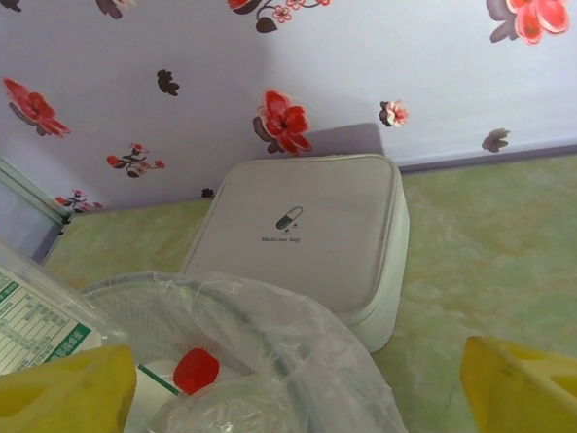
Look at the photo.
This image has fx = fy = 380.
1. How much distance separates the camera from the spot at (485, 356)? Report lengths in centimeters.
about 8.3 cm
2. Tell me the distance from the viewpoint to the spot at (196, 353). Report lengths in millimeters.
about 272 mm
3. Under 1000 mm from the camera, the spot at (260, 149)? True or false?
true
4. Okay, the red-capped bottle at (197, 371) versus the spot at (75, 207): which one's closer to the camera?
the red-capped bottle at (197, 371)
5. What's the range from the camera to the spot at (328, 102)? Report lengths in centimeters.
about 51.5 cm
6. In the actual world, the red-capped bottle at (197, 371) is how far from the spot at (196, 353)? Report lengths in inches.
about 0.5 in
